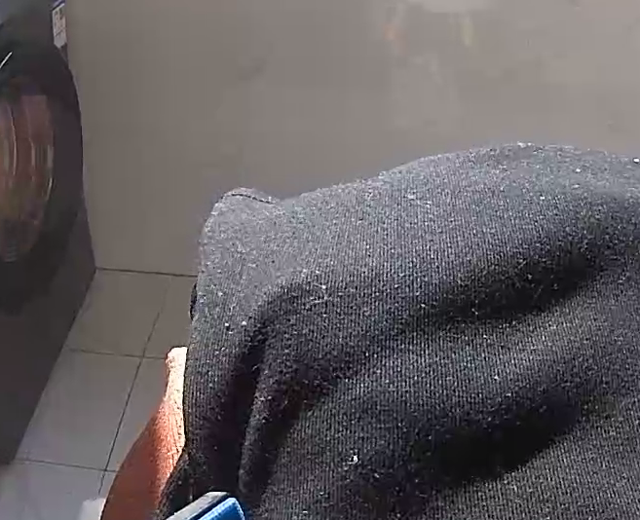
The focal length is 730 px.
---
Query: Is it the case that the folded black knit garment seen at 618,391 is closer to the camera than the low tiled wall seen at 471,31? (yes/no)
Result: yes
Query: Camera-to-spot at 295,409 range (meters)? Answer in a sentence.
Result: Along the camera's viewing axis, the spot at 295,409 is 0.15 metres out.
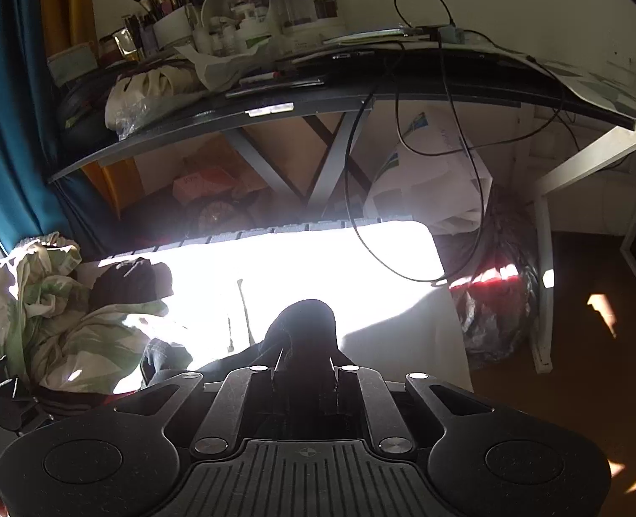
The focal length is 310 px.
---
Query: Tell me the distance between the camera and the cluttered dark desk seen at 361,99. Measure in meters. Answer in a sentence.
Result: The distance from the camera to the cluttered dark desk seen at 361,99 comes out to 0.36 metres.
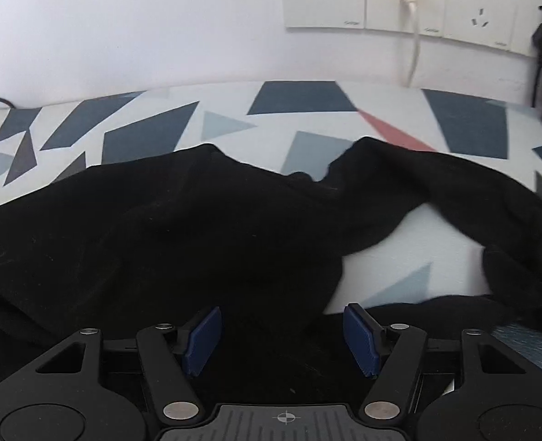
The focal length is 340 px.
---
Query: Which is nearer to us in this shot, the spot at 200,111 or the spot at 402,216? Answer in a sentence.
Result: For the spot at 200,111 versus the spot at 402,216, closer to the camera is the spot at 402,216.
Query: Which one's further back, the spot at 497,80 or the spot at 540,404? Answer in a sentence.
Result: As for the spot at 497,80 and the spot at 540,404, the farther away is the spot at 497,80.
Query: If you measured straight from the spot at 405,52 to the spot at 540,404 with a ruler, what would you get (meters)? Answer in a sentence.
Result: The vector from the spot at 405,52 to the spot at 540,404 has a length of 0.37 metres.
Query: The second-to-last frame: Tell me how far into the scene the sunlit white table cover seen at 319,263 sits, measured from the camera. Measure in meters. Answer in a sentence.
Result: From where the picture was taken, the sunlit white table cover seen at 319,263 is about 0.43 metres away.
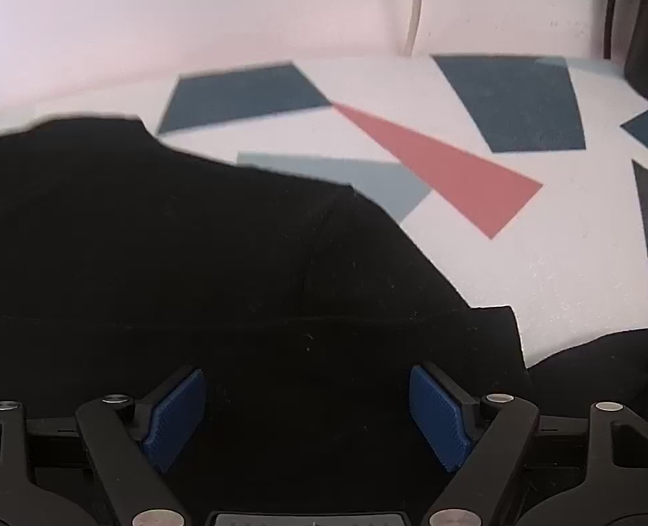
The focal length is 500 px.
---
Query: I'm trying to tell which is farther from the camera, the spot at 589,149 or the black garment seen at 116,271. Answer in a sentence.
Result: Between the black garment seen at 116,271 and the spot at 589,149, the one that lies farther from the camera is the spot at 589,149.
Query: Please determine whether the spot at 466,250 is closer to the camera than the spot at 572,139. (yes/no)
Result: yes
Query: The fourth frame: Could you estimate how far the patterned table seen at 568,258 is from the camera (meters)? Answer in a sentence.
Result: The patterned table seen at 568,258 sits 0.21 metres from the camera.
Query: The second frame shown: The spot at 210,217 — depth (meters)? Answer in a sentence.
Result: The spot at 210,217 is at a depth of 0.76 metres.
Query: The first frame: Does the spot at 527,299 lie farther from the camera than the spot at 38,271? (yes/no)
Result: no
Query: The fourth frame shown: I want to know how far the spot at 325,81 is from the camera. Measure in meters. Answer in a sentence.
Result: In camera coordinates, the spot at 325,81 has a depth of 0.32 metres.
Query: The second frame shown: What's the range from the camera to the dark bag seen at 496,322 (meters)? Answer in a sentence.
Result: The distance between the lens and the dark bag seen at 496,322 is 0.67 metres.
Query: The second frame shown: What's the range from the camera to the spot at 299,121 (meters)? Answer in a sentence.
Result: The estimated depth of the spot at 299,121 from the camera is 0.84 metres.
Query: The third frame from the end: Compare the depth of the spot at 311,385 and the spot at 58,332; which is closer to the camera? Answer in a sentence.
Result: Of the spot at 311,385 and the spot at 58,332, nearest the camera position is the spot at 311,385.
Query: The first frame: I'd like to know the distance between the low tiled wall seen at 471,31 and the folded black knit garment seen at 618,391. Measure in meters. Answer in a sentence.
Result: Taking depth into account, the low tiled wall seen at 471,31 and the folded black knit garment seen at 618,391 are 1.31 metres apart.
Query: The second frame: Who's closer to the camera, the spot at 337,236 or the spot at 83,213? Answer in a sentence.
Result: Comparing the spot at 337,236 and the spot at 83,213, the smaller distance from the camera belongs to the spot at 337,236.
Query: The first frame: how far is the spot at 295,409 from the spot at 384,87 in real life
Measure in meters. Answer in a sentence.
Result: Going straight from the spot at 384,87 to the spot at 295,409 covers 1.34 metres.
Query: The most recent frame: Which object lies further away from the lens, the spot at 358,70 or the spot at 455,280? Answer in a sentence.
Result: Ranking the spot at 358,70 and the spot at 455,280 by depth, the farther comes out as the spot at 358,70.
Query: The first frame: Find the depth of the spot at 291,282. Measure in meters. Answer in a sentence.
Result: Looking through the camera, the spot at 291,282 is about 0.17 metres away.
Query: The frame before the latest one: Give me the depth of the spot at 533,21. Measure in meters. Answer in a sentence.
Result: The range from the camera to the spot at 533,21 is 0.25 metres.
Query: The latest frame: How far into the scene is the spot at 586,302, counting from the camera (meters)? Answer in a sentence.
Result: The distance from the camera to the spot at 586,302 comes out to 0.20 metres.
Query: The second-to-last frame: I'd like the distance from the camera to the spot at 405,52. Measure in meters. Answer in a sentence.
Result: Measured from the camera, the spot at 405,52 is 0.33 metres away.
